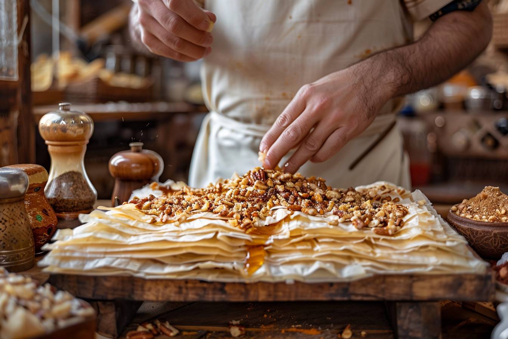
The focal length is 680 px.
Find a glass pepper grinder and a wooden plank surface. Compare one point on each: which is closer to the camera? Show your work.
Glass pepper grinder: pixel (68, 164), depth ≈ 88.4 cm
Wooden plank surface: pixel (284, 291), depth ≈ 69.7 cm
Depths: 69.7 < 88.4
Closer to the camera: wooden plank surface
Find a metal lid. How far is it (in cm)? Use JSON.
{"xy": [66, 125], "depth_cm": 85.8}
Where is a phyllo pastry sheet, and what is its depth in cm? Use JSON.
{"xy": [262, 235], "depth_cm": 74.5}
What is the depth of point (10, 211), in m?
0.76
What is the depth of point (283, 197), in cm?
82.1
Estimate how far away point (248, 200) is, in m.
0.81
